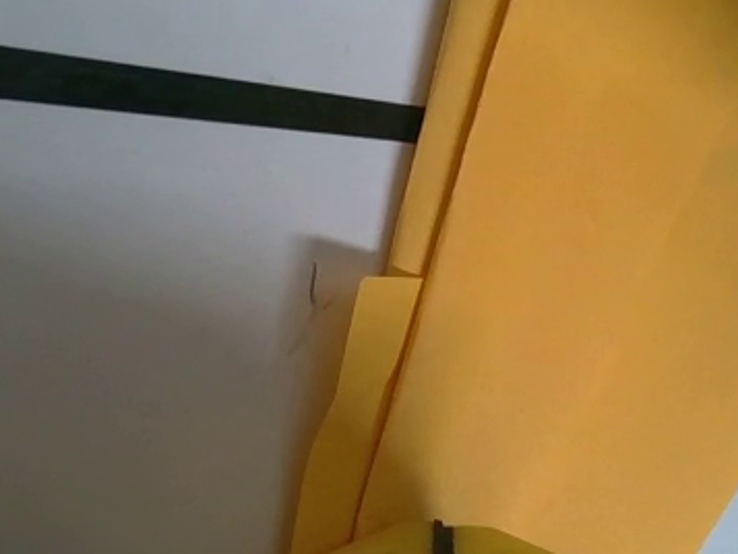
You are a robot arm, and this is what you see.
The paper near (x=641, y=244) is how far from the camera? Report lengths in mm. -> approx. 113 mm
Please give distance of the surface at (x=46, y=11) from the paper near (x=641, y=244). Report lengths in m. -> approx. 0.081 m
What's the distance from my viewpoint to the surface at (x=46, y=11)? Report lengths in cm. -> approx. 6.5 cm
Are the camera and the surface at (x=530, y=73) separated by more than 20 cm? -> no
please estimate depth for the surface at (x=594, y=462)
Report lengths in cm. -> approx. 11.3 cm
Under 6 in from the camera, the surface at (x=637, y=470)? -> yes
